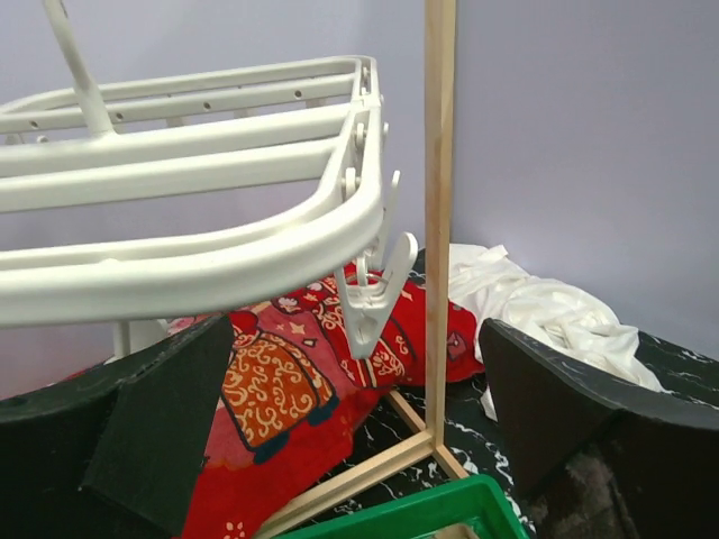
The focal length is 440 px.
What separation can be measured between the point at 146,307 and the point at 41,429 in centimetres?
3.9

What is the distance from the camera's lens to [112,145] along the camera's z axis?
250mm

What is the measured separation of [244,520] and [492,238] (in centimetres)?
77.7

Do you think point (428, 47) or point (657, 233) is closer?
point (428, 47)

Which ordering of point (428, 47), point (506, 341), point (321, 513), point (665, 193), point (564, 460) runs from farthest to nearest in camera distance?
point (665, 193)
point (321, 513)
point (428, 47)
point (506, 341)
point (564, 460)

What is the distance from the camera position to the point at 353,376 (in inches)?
21.99

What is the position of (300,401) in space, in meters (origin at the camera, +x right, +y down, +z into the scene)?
(-0.070, 0.148, 0.507)

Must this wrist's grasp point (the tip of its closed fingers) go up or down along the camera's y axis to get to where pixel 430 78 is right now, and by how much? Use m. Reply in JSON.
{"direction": "up", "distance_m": 0.175}

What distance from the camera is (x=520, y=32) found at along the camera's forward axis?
775mm

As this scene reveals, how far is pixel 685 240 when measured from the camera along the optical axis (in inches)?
27.71

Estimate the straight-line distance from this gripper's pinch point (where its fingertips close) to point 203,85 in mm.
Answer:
305

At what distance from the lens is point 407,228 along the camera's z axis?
102.2cm

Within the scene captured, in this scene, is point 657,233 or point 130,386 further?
point 657,233

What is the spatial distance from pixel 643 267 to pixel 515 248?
0.256m

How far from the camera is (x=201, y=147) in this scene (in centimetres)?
25.1

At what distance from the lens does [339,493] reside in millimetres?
519

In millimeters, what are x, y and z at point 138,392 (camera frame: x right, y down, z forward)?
(-45, 24, 88)

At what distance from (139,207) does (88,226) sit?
7.0cm

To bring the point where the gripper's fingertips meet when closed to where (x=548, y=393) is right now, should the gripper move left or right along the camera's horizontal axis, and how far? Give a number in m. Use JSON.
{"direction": "right", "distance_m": 0.044}

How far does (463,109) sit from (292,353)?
2.182 feet

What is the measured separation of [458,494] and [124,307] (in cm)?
46.8

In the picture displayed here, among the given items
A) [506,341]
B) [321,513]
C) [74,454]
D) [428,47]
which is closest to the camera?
[74,454]

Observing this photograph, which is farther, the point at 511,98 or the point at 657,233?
the point at 511,98

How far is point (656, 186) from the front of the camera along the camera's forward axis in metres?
0.706

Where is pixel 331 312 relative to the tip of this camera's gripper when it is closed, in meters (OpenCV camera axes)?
(-0.038, 0.034, 0.453)

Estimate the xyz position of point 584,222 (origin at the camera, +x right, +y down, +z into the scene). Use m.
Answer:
(0.422, -0.096, 0.822)

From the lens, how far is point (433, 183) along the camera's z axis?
0.385m
